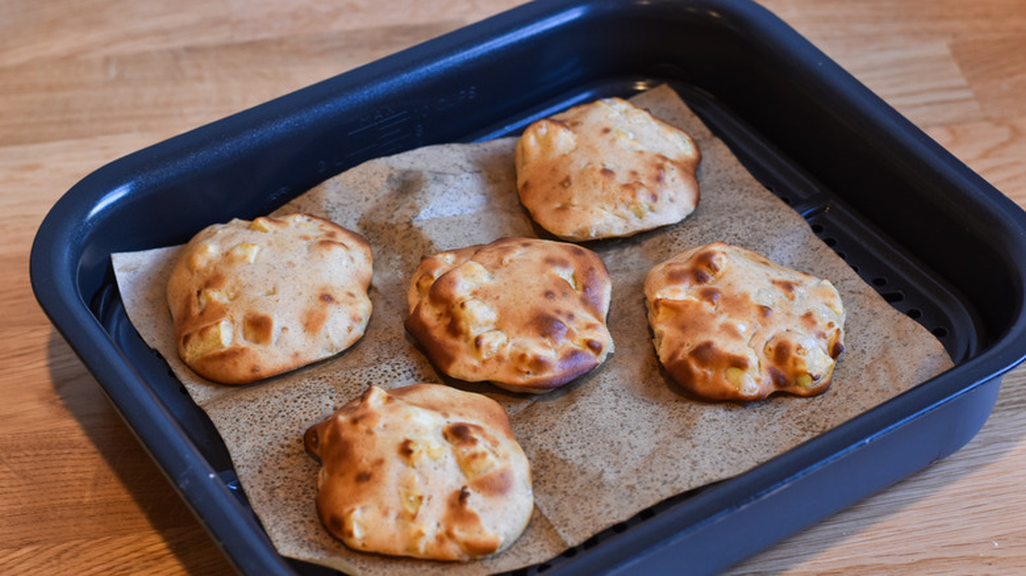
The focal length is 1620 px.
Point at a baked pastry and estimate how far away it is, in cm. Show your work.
Position in the image: (422, 474)
Edges: (307, 447), (533, 495)
Size in the image = sqrt((533 - 307)^2 + (495 - 447)^2) = 231 px
True size ≈ 8.0 cm
Depth = focal length * true size / size in the image = 1620 * 8.0 / 231 = 56.1 cm
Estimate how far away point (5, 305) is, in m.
0.695
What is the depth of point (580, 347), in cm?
60.6
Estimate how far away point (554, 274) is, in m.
0.626
